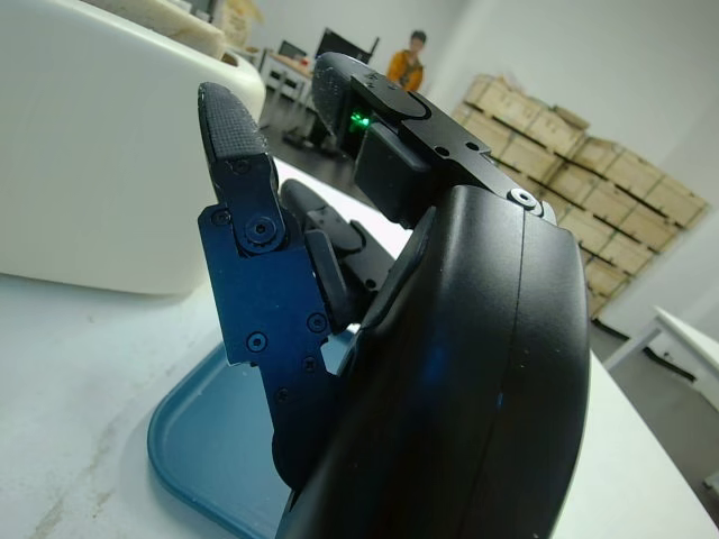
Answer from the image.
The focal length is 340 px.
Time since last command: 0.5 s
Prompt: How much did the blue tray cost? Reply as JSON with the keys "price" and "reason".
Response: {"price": null, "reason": "The price can't be told from the photo."}

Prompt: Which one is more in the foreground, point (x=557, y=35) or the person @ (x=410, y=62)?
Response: point (x=557, y=35)

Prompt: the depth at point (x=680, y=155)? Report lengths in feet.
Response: approximately 8.4ft

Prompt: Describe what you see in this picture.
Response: A black robotic hand reaches over a white table with a blue tray and a large cream-coloured appliance, while a person in an orange top and stacked wooden boxes are visible in the room behind.

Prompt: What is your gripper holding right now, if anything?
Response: My gripper doesn't appear to be holding anything.

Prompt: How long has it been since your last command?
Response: 0.5 seconds

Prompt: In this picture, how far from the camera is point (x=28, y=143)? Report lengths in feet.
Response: approximately 0.5ft

